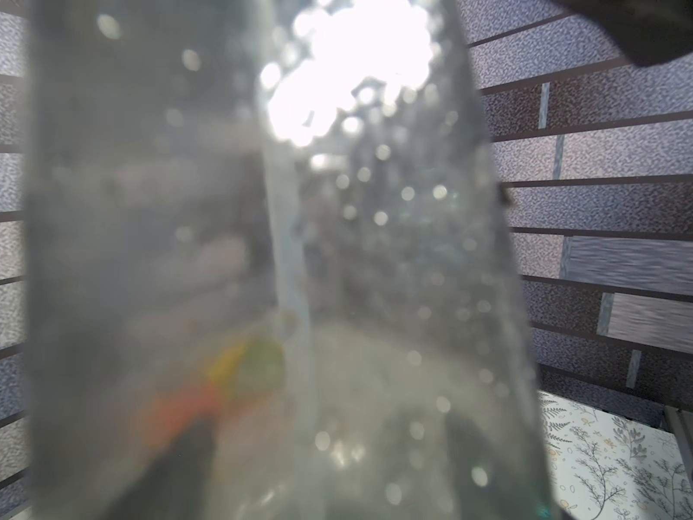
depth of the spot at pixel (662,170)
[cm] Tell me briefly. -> It's roughly 48.7 cm from the lens.
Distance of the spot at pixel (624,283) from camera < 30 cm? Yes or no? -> No
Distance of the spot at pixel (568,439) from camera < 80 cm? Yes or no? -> Yes
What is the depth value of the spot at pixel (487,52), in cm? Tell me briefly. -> Looks like 57.9 cm.
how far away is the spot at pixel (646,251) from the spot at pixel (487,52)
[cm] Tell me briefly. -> About 42.8 cm apart.
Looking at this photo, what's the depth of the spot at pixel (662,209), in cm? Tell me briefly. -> Maybe 49.6 cm.
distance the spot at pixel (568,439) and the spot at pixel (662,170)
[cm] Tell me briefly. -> Estimated: 41.8 cm.
